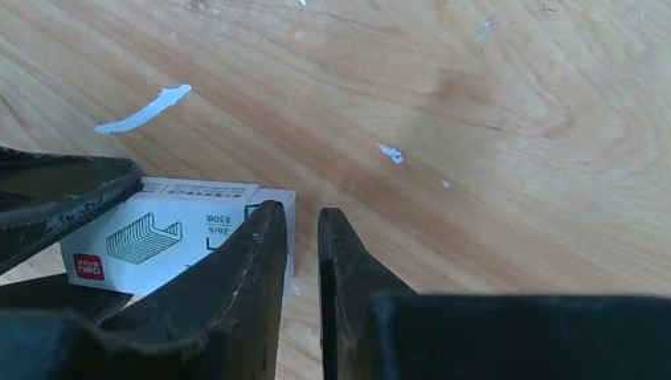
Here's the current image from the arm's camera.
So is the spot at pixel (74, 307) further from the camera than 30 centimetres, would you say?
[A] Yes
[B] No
B
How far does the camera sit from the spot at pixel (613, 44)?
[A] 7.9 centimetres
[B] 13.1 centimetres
B
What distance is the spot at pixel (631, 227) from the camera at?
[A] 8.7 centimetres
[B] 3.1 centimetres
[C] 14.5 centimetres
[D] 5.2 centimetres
C
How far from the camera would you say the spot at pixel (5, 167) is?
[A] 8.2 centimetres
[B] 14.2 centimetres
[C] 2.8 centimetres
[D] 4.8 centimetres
B
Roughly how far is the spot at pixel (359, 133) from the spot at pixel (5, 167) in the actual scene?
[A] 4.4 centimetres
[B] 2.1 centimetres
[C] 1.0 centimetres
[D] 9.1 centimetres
D
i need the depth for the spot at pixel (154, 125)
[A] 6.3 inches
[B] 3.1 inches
A
